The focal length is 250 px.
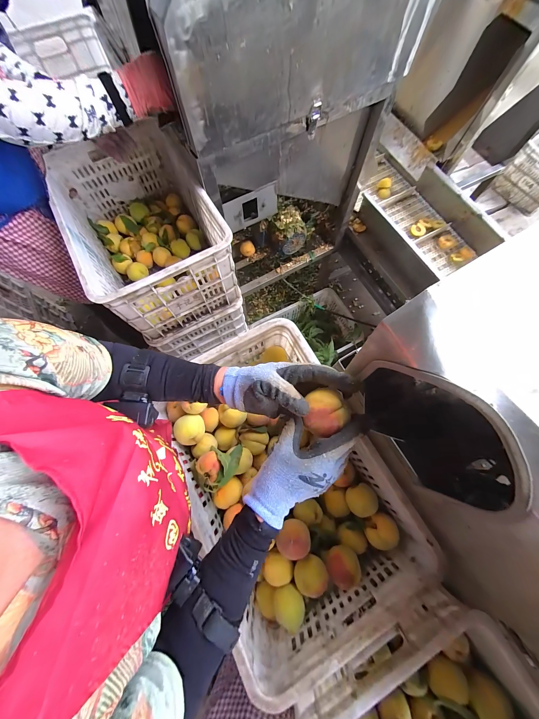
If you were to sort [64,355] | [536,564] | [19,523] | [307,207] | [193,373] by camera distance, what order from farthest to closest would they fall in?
[307,207] → [536,564] → [193,373] → [64,355] → [19,523]

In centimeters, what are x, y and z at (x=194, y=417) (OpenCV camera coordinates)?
(-16.3, 12.7, 53.3)

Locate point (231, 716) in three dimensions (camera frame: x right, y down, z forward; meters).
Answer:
(-0.065, 0.603, 0.415)

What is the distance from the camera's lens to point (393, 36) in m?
0.557

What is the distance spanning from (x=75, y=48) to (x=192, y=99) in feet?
2.599

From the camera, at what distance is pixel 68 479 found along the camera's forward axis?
0.526 ft

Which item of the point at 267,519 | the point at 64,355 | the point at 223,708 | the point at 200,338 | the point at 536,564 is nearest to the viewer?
the point at 64,355

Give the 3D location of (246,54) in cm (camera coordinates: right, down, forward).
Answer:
(-4.2, -56.4, 45.4)

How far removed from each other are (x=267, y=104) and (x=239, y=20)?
0.134 m

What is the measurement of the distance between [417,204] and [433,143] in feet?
0.813

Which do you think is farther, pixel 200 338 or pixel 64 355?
pixel 200 338

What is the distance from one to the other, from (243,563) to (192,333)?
2.366 ft

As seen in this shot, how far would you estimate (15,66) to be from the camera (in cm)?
52.8

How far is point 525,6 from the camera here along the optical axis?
2.489 feet

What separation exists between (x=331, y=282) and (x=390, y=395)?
1.447 m

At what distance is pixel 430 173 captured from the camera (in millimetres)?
1164

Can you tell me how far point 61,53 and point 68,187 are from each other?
0.522 metres

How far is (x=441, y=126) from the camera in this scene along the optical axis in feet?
3.670

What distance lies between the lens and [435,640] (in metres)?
0.371

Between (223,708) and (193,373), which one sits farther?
(223,708)

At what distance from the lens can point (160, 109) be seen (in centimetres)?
51.2

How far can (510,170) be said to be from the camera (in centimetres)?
160.0

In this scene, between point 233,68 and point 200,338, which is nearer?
point 233,68
